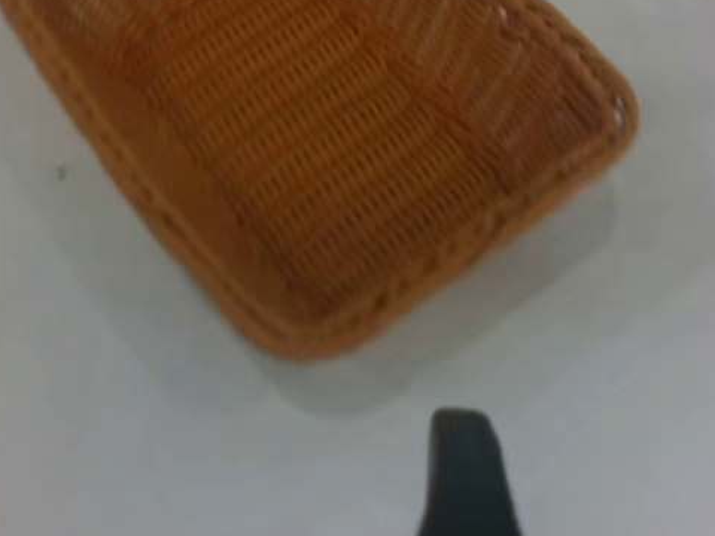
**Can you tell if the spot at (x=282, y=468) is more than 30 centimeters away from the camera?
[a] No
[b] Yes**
b

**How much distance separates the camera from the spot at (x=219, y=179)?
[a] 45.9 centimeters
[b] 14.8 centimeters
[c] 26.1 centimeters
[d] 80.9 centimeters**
a

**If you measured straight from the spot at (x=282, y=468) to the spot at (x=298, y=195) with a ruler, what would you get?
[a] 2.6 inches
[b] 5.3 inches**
b

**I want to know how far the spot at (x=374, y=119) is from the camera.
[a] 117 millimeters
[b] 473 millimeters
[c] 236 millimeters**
b

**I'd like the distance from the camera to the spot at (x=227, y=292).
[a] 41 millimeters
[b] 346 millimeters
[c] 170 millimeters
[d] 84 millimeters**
b

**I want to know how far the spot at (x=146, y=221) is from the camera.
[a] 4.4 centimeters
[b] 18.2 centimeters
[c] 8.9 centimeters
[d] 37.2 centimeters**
d

